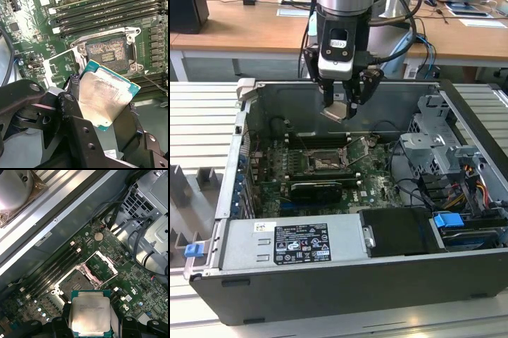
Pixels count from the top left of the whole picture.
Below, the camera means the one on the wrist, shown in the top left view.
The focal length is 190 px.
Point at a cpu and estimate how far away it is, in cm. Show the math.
Position in the image: (103, 97)
Edges: (79, 84), (122, 109)
Size in pixels = √((122 − 79)² + (109 − 84)²) = 50 px
True size ≈ 4.0 cm
Depth = focal length × true size / size in pixels = 190 × 4.0 / 50 = 15.2 cm
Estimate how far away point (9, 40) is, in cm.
26.8
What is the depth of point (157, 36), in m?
0.265
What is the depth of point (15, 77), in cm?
32.5
